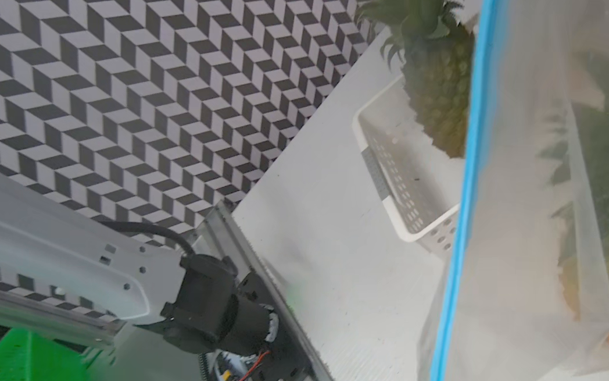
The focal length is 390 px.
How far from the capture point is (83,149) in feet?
2.216

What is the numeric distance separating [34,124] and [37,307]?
27.0 cm

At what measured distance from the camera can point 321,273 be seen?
1.618ft

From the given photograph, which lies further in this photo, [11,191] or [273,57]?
[273,57]

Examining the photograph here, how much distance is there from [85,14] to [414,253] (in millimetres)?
508

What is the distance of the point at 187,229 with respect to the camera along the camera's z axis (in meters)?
0.785

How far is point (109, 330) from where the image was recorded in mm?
762

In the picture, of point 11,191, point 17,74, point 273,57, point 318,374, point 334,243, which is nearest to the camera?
point 11,191

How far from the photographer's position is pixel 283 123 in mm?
765

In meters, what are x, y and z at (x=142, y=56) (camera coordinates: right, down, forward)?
(-0.213, -0.169, 0.653)

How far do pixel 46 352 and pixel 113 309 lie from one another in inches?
16.22

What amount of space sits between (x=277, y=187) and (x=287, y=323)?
0.232 m

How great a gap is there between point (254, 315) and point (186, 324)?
0.265ft

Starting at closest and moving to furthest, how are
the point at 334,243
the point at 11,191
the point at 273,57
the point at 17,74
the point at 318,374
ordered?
the point at 11,191, the point at 318,374, the point at 334,243, the point at 17,74, the point at 273,57

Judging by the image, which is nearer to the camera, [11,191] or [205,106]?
[11,191]

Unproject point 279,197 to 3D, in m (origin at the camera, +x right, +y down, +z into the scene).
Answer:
(-0.030, 0.014, 0.632)

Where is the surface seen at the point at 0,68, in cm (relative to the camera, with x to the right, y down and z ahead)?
(-35.4, -13.0, 61.0)

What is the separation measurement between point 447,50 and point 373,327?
0.268m

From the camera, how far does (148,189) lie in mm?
731

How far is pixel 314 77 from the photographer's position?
75.1 centimetres

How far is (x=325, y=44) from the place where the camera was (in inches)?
28.79

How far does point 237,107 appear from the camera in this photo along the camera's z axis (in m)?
0.725

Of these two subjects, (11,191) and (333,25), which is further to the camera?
(333,25)
